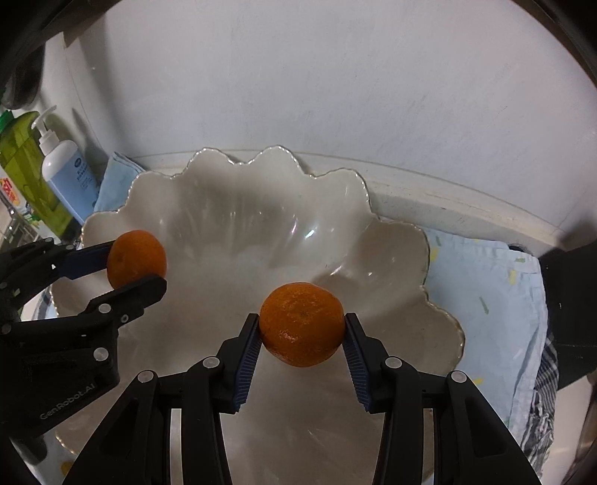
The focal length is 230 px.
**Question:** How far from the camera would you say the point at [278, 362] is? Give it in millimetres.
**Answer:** 142 mm

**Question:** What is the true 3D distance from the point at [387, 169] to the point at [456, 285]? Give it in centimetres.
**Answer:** 11.6 cm

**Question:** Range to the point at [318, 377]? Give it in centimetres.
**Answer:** 13.4 cm

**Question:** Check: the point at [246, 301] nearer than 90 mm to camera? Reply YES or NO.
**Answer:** NO

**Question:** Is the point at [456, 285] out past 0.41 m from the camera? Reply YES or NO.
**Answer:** NO

